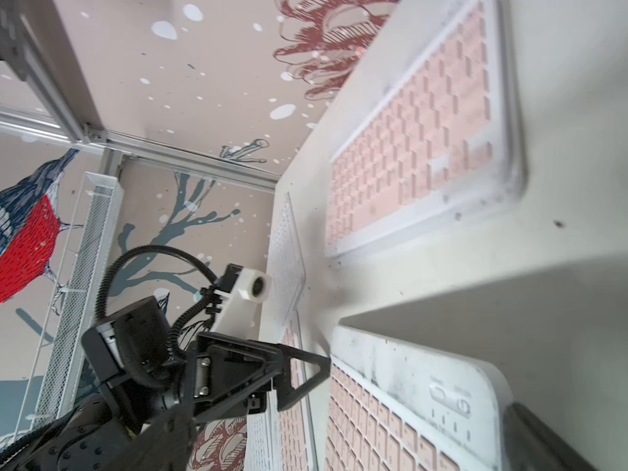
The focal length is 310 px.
Input: how far away is the spot at (74, 276) from the camera in this shot
[A] 66.4 centimetres
[B] 37.1 centimetres
Output: [A]
Input: Next, the distance between the spot at (386, 49) and the spot at (290, 228).
[A] 56.6 centimetres
[B] 32.5 centimetres
[C] 98.8 centimetres
Output: [B]
Input: Distance of the spot at (386, 49) from the lens?
[A] 15.3 centimetres
[B] 32.6 centimetres
[C] 7.2 centimetres
Output: [B]
Input: Relative to the camera, is the spot at (309, 454) nearer than the spot at (388, 298)?
[A] No
[B] Yes
Output: [A]
Input: distance from camera to the spot at (160, 373)?
[A] 30.8 centimetres
[B] 50.6 centimetres
[C] 18.7 centimetres
Output: [A]
